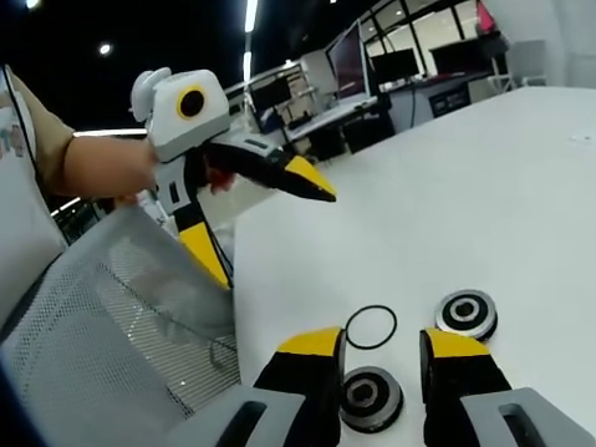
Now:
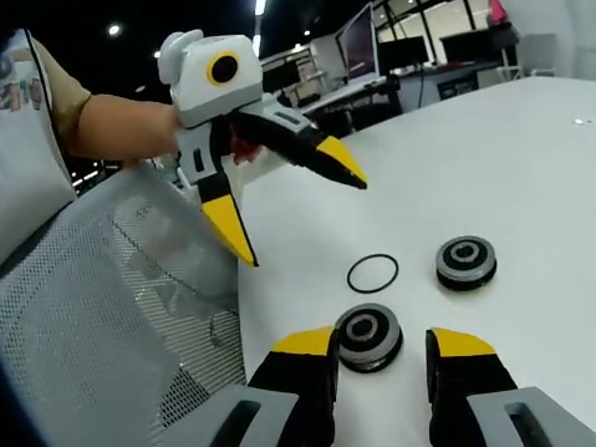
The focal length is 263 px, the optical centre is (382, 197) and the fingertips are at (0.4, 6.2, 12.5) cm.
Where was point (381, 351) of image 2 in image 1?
[383, 416]
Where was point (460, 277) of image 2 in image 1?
[462, 332]
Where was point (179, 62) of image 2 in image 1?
[151, 100]
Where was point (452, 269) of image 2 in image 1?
[452, 329]
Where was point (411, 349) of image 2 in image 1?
[412, 407]
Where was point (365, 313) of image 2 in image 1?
[364, 377]
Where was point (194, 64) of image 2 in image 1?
[164, 100]
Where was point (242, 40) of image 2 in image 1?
[206, 75]
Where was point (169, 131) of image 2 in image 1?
[147, 166]
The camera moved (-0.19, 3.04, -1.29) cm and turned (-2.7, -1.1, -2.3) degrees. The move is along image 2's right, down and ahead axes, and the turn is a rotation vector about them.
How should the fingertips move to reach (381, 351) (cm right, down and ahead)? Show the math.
Same point in image 1: (383, 416)
Lens distortion: too large to triangulate
Depth ≈ 12.6 cm
Right of the camera ≈ -0.1 cm
Down from the camera ≈ 8.4 cm
From the fingertips = (right, down, depth) − fingertips = (-0.1, 8.4, 12.6) − (0.4, 6.2, 12.5) = (-0.5, 2.2, 0.1) cm
Between the fingers? no
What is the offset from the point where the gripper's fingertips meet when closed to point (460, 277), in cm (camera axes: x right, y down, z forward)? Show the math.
Same point in image 1: (462, 332)
Lens distortion: too large to triangulate
Depth ≈ 15.7 cm
Right of the camera ≈ 5.0 cm
Down from the camera ≈ 5.1 cm
From the fingertips = (right, down, depth) − fingertips = (5.0, 5.1, 15.7) − (0.4, 6.2, 12.5) = (4.6, -1.1, 3.2) cm
Between the fingers? no
